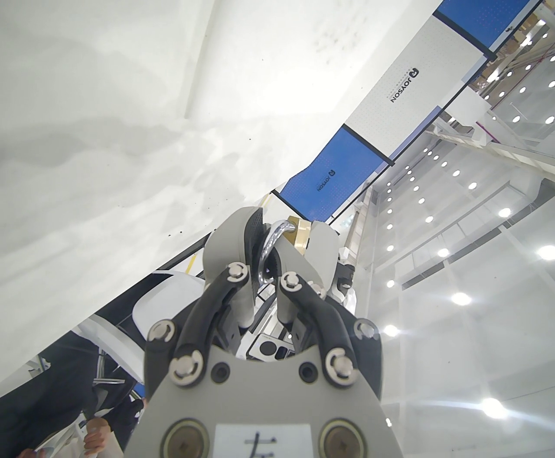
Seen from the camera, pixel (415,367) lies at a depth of 208.5 in.
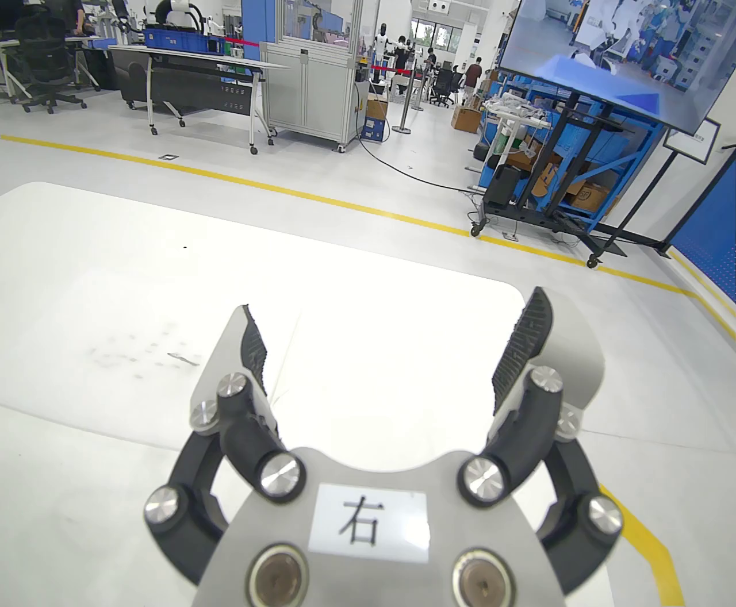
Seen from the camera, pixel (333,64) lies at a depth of 91.1 in.
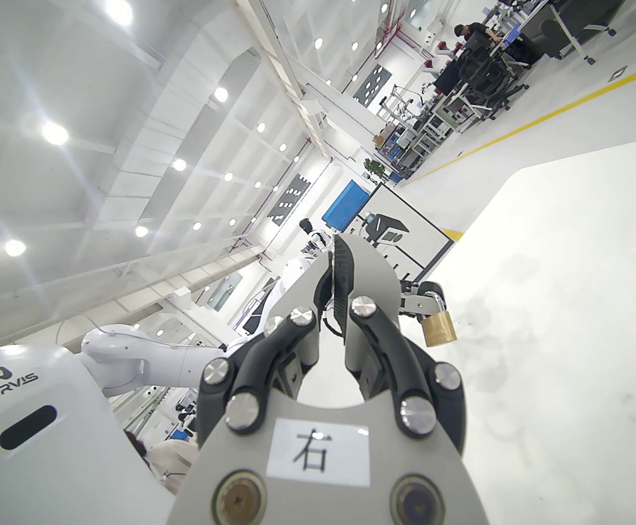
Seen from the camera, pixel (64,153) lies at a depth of 88.0 in.
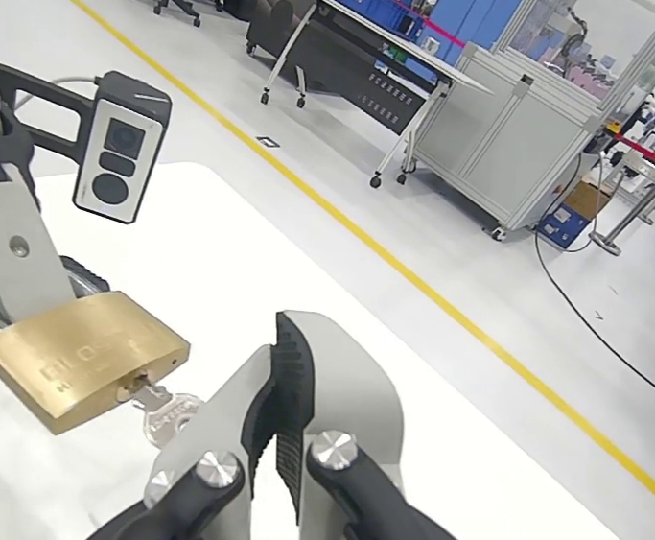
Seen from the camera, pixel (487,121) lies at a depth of 113.7 in.
